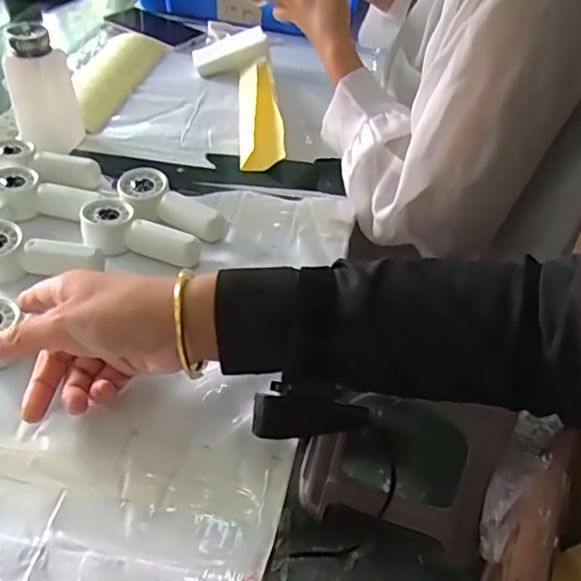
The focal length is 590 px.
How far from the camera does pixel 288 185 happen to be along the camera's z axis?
64.6 cm

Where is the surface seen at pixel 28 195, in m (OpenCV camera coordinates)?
(-0.247, -0.089, 0.565)

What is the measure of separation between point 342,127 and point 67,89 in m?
0.295

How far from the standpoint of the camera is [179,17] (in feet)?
3.269

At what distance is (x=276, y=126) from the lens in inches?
27.23

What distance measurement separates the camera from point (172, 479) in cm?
38.2

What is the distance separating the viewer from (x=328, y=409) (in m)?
0.375

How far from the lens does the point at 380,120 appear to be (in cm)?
56.7

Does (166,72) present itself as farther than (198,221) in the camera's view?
Yes

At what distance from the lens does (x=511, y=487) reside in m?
0.826

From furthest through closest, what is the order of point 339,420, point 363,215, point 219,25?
point 219,25 → point 363,215 → point 339,420

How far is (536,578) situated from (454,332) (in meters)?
0.535

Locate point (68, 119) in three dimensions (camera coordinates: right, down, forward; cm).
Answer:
(-24.3, -18.7, 65.6)

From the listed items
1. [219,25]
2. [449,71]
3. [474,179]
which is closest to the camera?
[449,71]

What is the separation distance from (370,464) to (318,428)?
34.17 inches

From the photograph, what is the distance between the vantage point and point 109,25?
0.969 metres

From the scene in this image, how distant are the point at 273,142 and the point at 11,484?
444mm

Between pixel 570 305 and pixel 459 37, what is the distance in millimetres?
265

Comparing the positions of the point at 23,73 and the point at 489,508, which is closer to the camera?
the point at 23,73

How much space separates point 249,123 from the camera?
71.0 cm

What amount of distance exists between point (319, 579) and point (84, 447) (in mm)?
802

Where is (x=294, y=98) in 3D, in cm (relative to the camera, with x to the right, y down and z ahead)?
(0.6, -24.3, 76.4)

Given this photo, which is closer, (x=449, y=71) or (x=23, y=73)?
(x=449, y=71)
